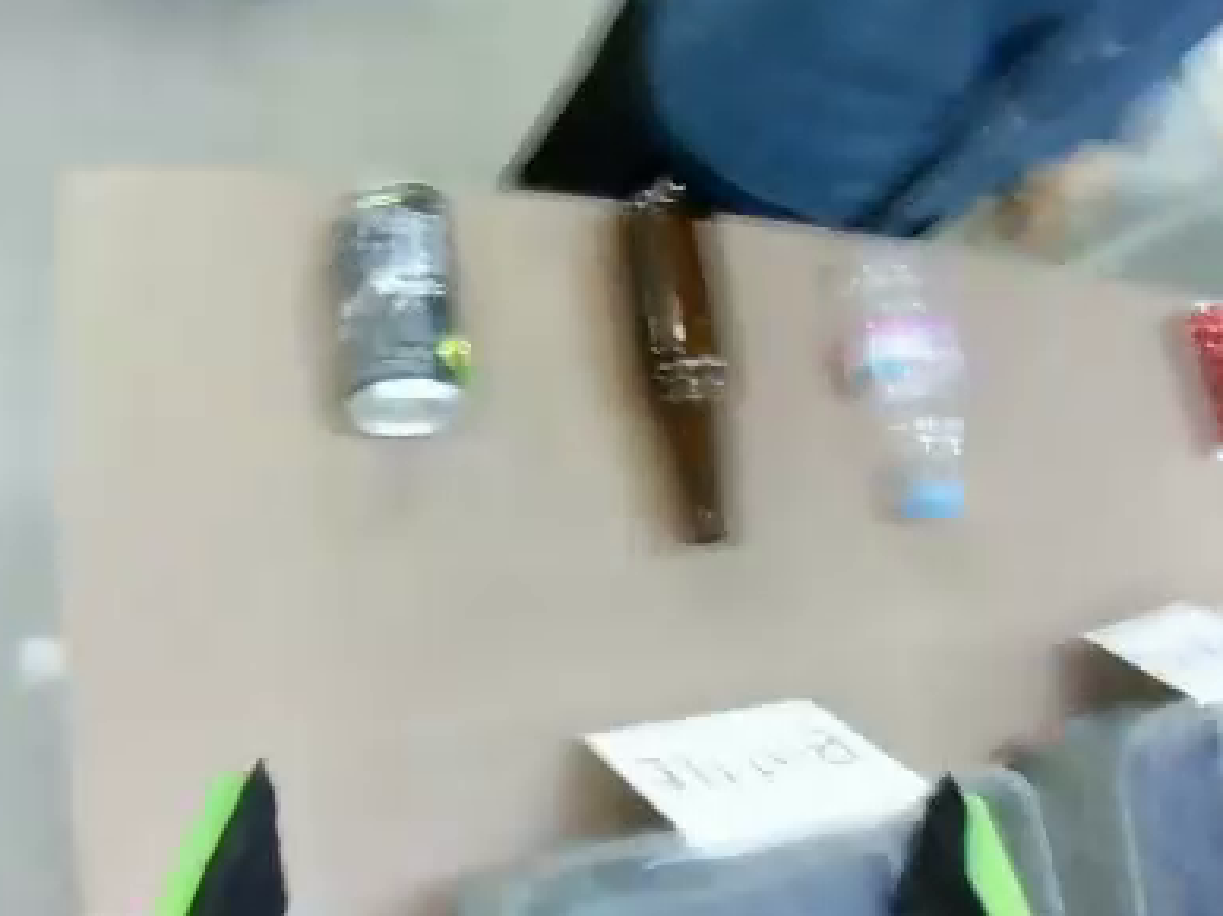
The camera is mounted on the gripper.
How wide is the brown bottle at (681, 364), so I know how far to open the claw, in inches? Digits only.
1.6

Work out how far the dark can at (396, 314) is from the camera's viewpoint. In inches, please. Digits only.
20.1

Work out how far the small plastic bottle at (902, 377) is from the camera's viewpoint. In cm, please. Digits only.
64.0

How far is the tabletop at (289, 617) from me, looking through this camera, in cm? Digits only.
49.7

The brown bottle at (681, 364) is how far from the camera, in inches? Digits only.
22.3

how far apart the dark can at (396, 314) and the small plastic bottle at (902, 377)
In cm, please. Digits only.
31.0

